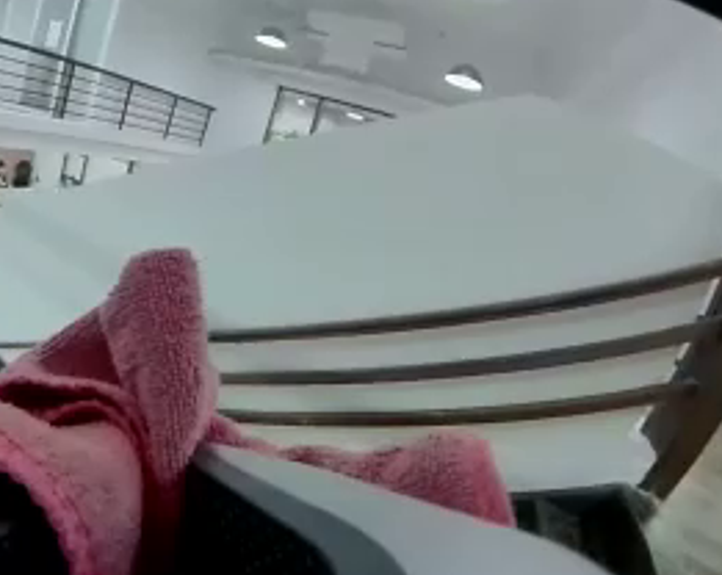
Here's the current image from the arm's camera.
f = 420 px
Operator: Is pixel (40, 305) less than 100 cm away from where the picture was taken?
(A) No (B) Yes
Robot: A
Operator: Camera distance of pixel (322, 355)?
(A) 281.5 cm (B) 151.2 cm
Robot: B
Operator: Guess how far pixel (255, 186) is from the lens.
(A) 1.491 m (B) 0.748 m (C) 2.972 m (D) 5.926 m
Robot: A
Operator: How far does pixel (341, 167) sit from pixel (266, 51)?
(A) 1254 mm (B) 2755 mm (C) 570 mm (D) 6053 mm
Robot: D
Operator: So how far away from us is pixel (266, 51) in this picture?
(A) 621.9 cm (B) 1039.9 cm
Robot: A
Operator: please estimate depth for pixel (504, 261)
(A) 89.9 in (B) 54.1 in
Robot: B
